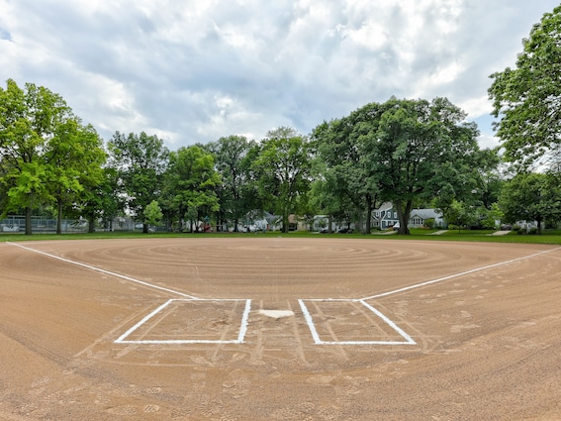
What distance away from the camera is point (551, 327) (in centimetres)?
563

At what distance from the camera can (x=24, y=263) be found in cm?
1271

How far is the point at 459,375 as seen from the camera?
3816 millimetres

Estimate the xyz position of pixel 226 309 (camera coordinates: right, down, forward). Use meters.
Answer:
(-1.12, 2.02, 6.61)

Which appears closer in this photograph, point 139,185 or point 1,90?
point 1,90

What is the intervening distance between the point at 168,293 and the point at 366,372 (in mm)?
5601

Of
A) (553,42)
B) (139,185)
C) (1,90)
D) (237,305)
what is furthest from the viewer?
(139,185)

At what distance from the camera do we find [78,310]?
632 centimetres

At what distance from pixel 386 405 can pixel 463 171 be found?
39.1 metres

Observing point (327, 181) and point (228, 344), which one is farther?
point (327, 181)

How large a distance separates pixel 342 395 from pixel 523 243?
31.1 metres

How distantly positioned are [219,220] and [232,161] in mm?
11597

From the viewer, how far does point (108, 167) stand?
5423 cm

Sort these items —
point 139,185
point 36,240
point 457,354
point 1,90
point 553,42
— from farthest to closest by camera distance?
point 139,185, point 1,90, point 36,240, point 553,42, point 457,354

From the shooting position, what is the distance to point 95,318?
231 inches

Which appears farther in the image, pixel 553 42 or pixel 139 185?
pixel 139 185

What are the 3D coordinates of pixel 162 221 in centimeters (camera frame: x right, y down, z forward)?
(-2352, 216, 6407)

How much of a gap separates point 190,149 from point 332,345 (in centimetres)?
5339

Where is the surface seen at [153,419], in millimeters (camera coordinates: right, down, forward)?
(-1139, 1875, 2883)

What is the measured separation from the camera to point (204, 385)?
3484 mm

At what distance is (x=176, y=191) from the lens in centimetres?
5391

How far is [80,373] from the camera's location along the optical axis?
368cm

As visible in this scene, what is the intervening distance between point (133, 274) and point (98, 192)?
47.4 meters
